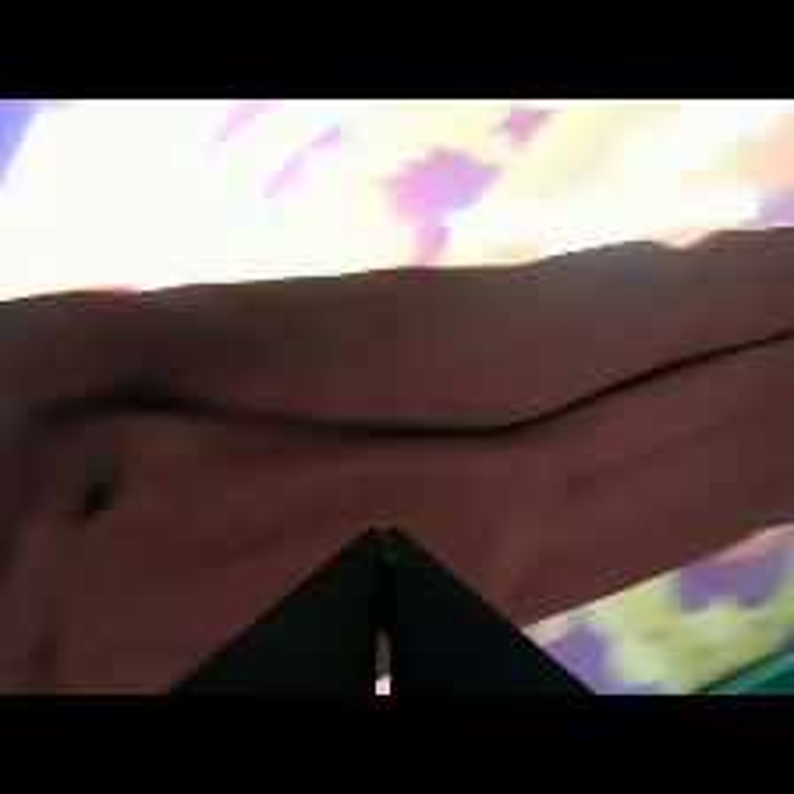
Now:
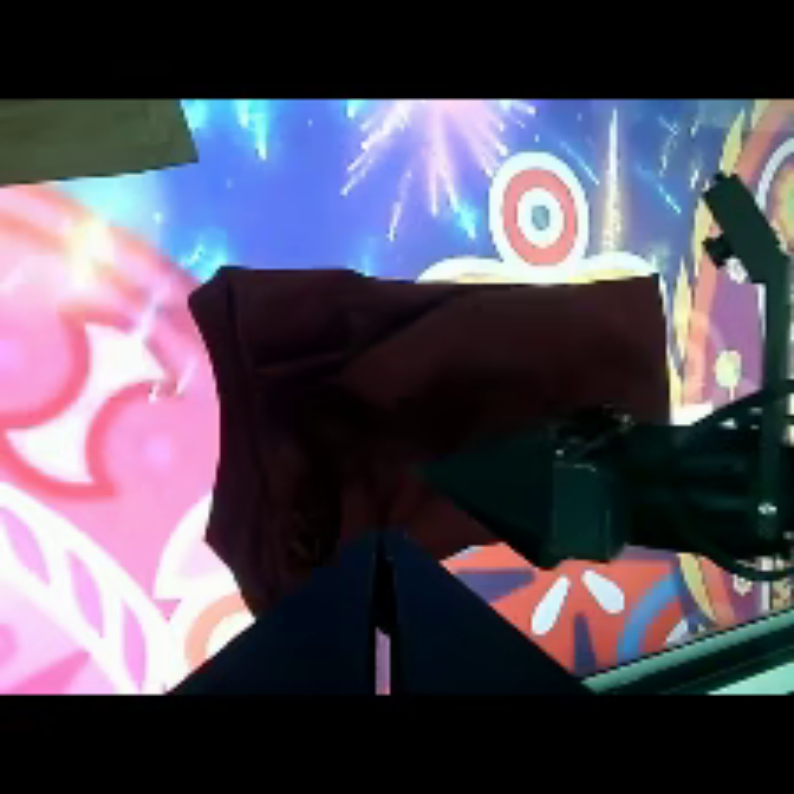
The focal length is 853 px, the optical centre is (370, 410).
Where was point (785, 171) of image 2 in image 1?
out of view
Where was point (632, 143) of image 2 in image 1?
out of view
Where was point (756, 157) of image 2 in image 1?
out of view
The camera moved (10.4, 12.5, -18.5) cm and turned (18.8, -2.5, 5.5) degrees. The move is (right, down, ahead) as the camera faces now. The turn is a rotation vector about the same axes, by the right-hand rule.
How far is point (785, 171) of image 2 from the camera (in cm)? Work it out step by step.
Same point in image 1: out of view, so can't triangulate
Estimated depth: about 70.9 cm
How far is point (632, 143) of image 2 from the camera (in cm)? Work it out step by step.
Same point in image 1: out of view, so can't triangulate
Estimated depth: about 63.2 cm
